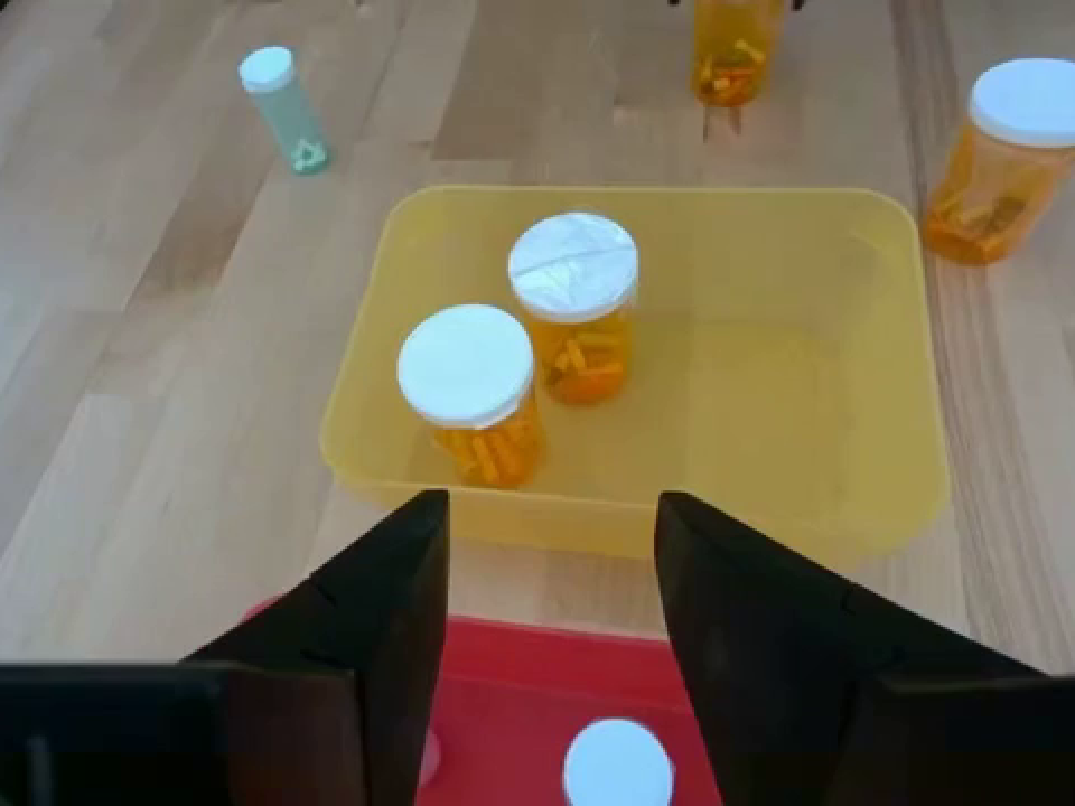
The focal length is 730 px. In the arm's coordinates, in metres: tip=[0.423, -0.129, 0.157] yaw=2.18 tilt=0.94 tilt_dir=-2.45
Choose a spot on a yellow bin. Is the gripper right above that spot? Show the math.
Yellow bin: at (838, 482)
Going straight down, the gripper lands at: (577, 732)
Error right in the picture ≈ 0.102 m
Error up in the picture ≈ 0.082 m
Picture right, in the arm's axes = (cos(yaw), sin(yaw)) = (cos(2.18), sin(2.18)) = (-0.572, 0.820)
Picture up, in the arm's axes = (-sin(yaw), cos(yaw)) = (-0.820, -0.572)
Move = error right × picture right + error up × picture up = 0.102 × (-0.572, 0.820) + 0.082 × (-0.820, -0.572) = (-0.126, 0.037) m
New position = tip + move = (0.423, -0.129) + (-0.126, 0.037) = (0.297, -0.092) m
Distance to move = √((-0.126)² + 0.037²) = 0.131 m
Lined up (within 0.02 m)? 0.131 ≥ 0.02, so no
